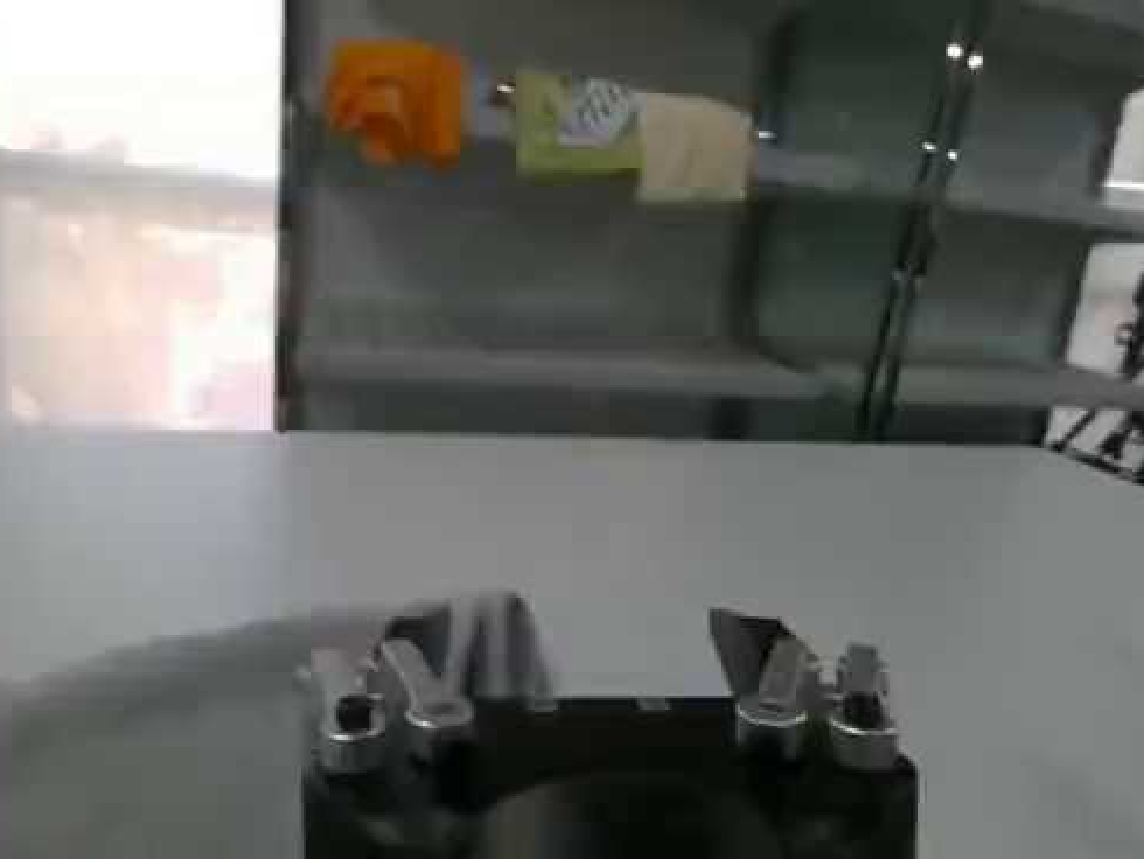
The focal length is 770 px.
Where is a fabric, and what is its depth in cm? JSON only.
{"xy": [398, 85], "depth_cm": 103.2}
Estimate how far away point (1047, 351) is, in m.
2.02
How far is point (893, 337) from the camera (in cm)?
128.4
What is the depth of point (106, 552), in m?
0.40
